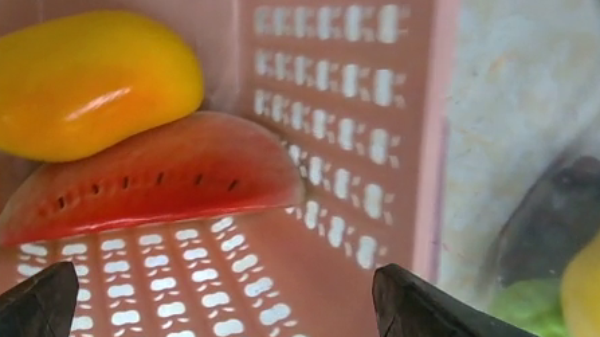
Query: Compared to the pink basket at (x=364, y=156), is the red watermelon slice more to the left or to the right in this photo?
Result: Left.
Query: Which way along the image's horizontal axis does the pink basket at (x=364, y=156) need to go to meet the orange-yellow mango? Reply with left or right.
Result: Left.
Query: With respect to the picture, does the orange-yellow mango head down or up to reach the red watermelon slice?
Result: Down.
Query: If the orange-yellow mango were slid to the pink basket at (x=364, y=156), which way would it move in the image, down or up?
Result: Down.
